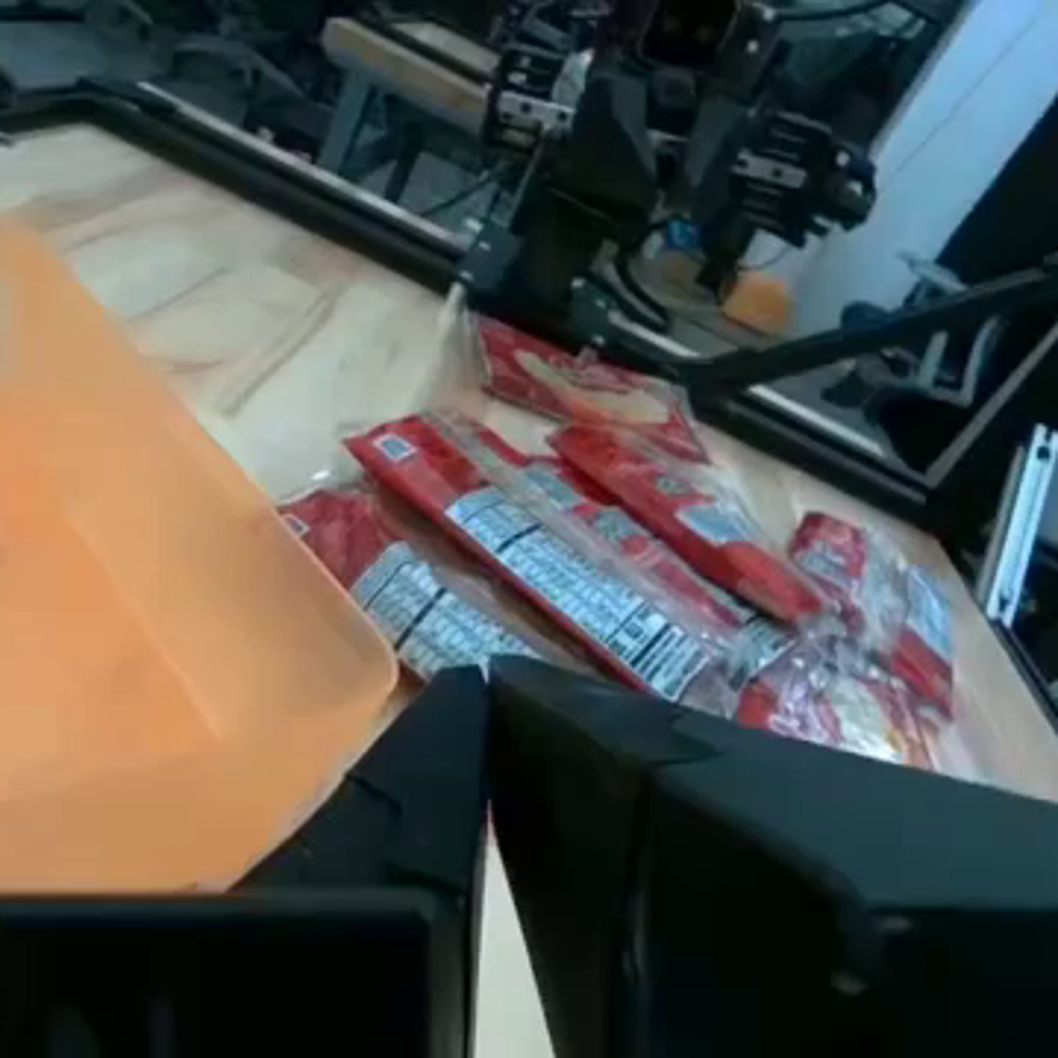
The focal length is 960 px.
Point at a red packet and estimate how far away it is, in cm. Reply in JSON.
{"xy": [636, 642], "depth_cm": 36.1}
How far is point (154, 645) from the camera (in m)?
0.313
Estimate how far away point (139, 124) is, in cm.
77.2
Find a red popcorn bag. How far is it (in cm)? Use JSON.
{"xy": [683, 501], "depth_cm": 49.7}
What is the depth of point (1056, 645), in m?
0.813
